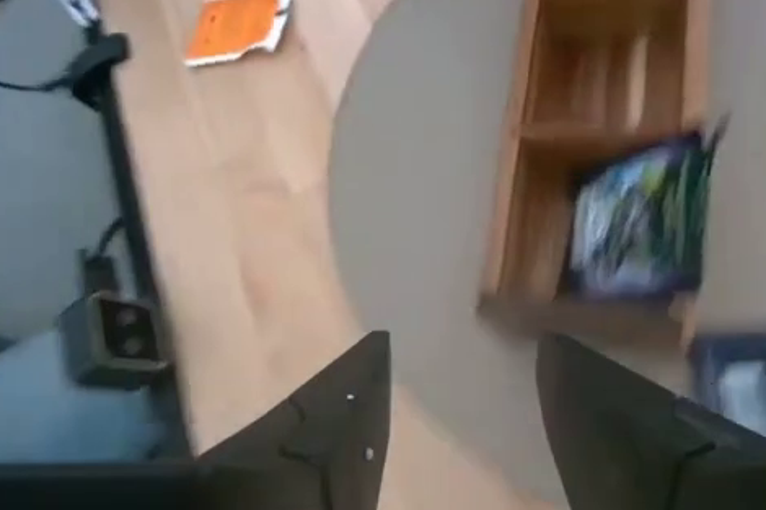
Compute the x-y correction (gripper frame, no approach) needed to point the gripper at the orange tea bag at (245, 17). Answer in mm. Move 135 millimetres left and 88 millimetres up.
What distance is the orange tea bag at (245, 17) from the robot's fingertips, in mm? Close to 356 millimetres.
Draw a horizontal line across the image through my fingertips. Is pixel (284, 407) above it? No.
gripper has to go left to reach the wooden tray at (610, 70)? No.
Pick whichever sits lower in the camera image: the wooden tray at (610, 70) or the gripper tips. The gripper tips are lower in the camera image.
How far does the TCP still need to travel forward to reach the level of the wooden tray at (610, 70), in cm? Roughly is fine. Roughly 19 centimetres ahead of the tips.
